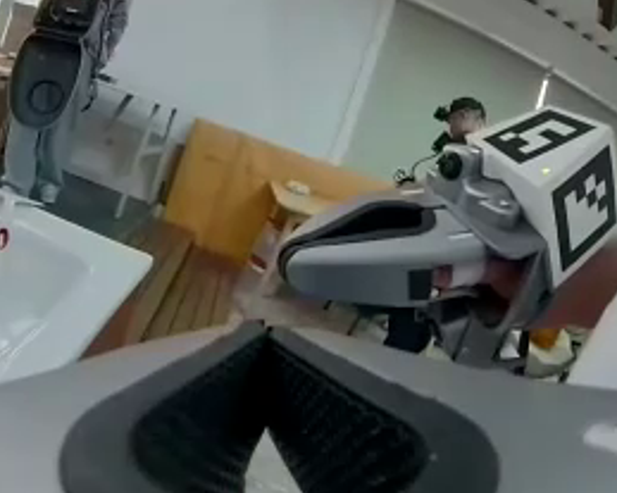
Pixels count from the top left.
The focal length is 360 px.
Q: Find the distance between the point at (234,89) and the camera. Roughly is fine. Reply in plain English.
A: Its depth is about 8 ft.
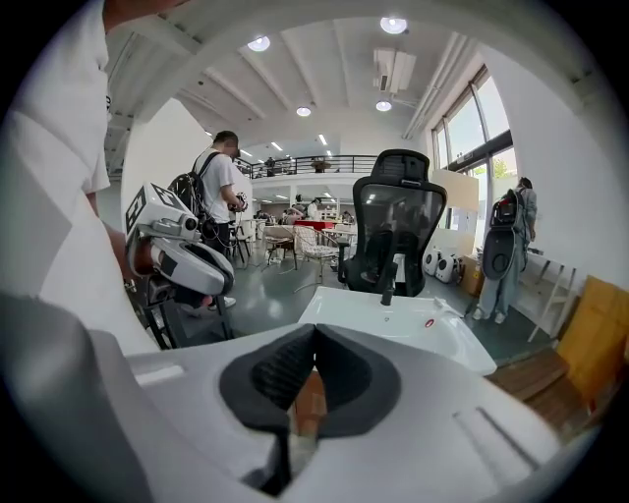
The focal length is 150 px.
Q: Find the distance between the point at (263,177) and the camera. Roughly is fine. Reply in plain English.
A: Its depth is about 22 ft.
